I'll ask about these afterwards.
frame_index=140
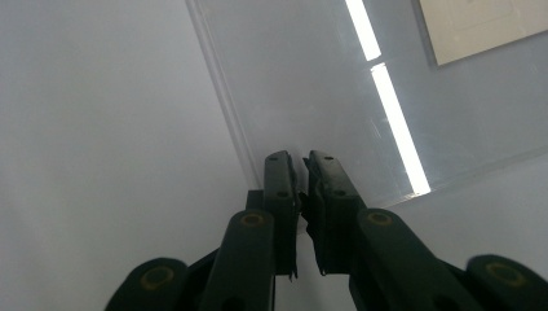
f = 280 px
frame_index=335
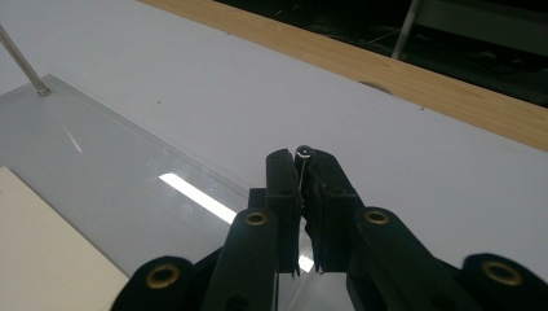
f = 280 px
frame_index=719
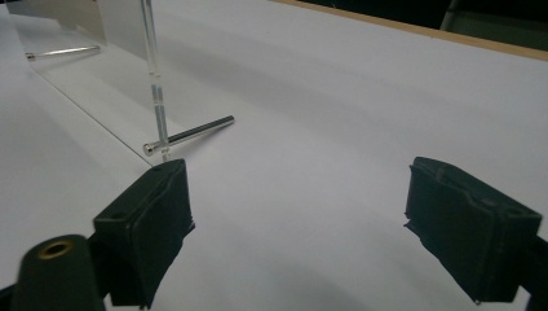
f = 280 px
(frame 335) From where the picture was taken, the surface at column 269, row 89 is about 0.229 m away.
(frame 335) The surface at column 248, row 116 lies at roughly 0.204 m from the camera.
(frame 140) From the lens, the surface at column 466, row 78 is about 0.118 m away.
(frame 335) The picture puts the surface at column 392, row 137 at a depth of 0.197 m.
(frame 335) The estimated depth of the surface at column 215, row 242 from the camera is 0.140 m.
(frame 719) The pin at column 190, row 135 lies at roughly 0.196 m from the camera.
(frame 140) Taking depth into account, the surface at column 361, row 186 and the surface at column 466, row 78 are 0.063 m apart.
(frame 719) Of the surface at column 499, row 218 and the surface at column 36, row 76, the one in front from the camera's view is the surface at column 499, row 218.
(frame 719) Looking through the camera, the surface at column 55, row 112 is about 0.224 m away.
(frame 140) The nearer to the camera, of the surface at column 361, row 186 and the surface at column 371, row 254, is the surface at column 371, row 254.
